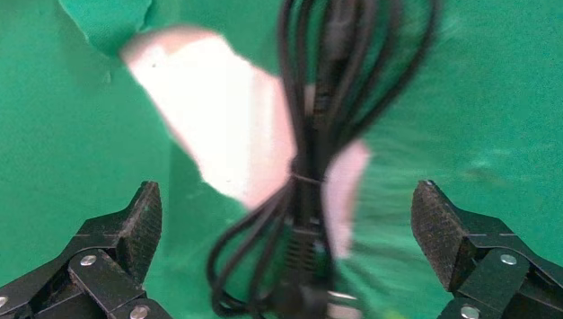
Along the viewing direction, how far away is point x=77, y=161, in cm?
Looks like 26.0 centimeters.
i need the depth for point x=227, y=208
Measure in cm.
It's roughly 23.3 centimeters from the lens.
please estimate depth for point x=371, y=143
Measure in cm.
20.0 centimeters from the camera.
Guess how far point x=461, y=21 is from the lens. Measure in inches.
7.0 inches, roughly.
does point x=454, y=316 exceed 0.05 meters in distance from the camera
yes
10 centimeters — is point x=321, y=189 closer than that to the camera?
no
